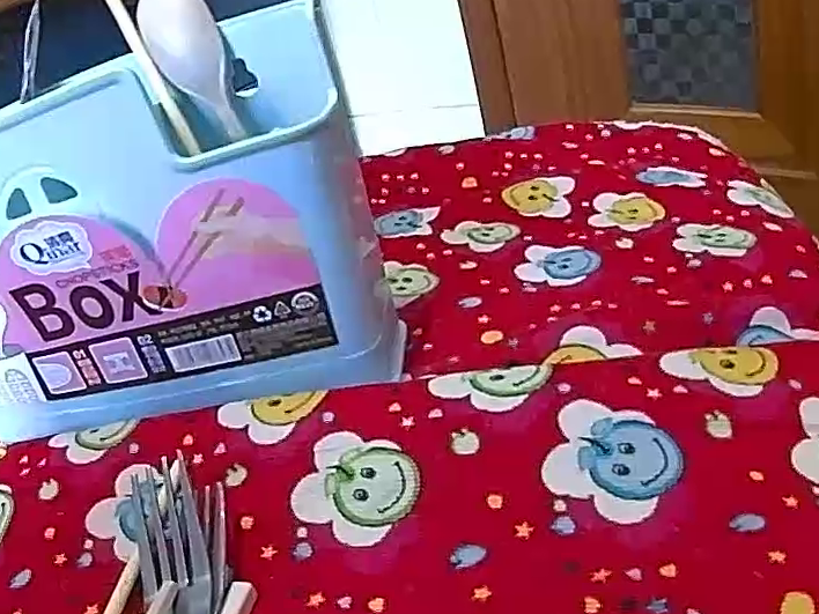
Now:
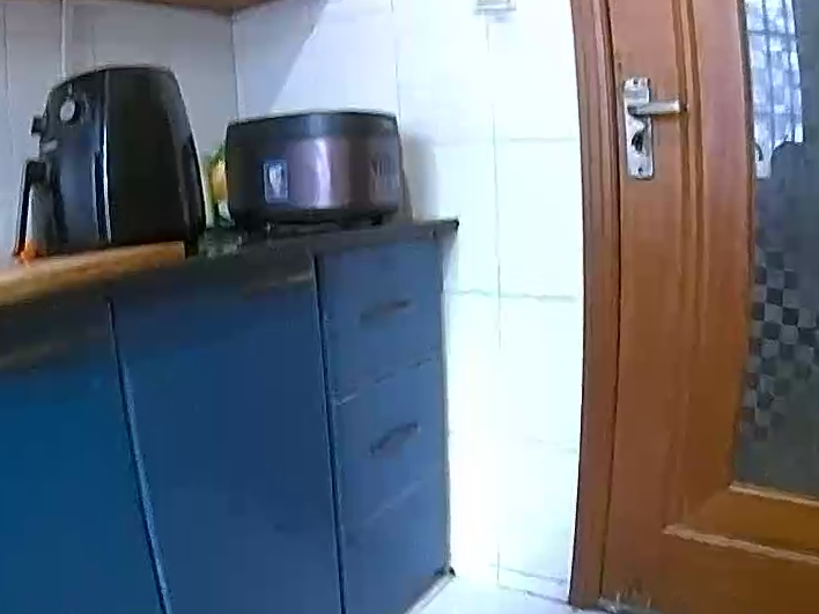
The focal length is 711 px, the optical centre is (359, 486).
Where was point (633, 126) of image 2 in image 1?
out of view
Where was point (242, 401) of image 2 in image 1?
hidden
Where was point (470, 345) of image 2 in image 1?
[354, 33]
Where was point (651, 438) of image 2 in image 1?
[544, 78]
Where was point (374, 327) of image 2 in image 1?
hidden
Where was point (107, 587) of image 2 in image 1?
hidden
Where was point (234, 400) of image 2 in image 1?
hidden
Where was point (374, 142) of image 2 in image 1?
out of view
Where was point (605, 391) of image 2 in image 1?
[490, 43]
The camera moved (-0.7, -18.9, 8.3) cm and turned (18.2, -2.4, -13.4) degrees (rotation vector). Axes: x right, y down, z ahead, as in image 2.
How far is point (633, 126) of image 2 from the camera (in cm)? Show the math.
Match in image 1: out of view, so can't triangulate
Estimated depth ≈ 102.9 cm
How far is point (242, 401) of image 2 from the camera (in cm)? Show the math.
Match in image 1: hidden, so can't triangulate
Estimated depth ≈ 93.8 cm
